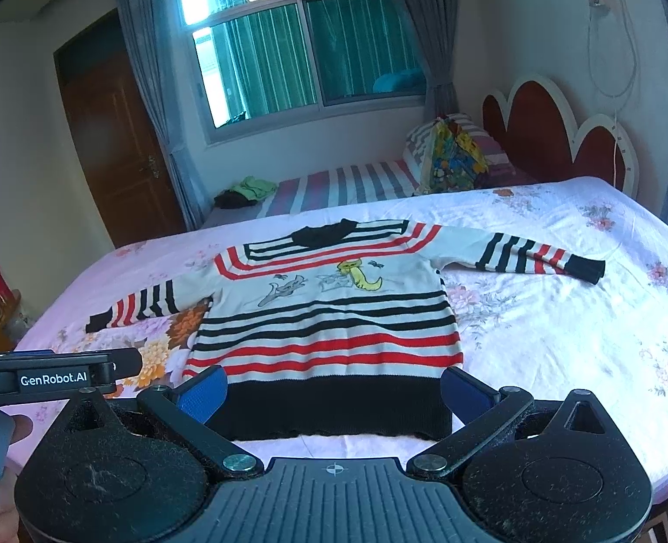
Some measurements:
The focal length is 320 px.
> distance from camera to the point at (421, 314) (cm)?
I'd estimate 49.9 centimetres.
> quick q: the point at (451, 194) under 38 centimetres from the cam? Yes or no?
no
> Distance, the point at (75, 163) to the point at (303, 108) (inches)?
It comes to 81.1 inches.
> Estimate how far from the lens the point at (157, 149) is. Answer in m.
The camera is 2.107 metres from the point at (157, 149).
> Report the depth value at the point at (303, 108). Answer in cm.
I'd say 209.4 centimetres.
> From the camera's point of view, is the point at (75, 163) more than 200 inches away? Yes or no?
no
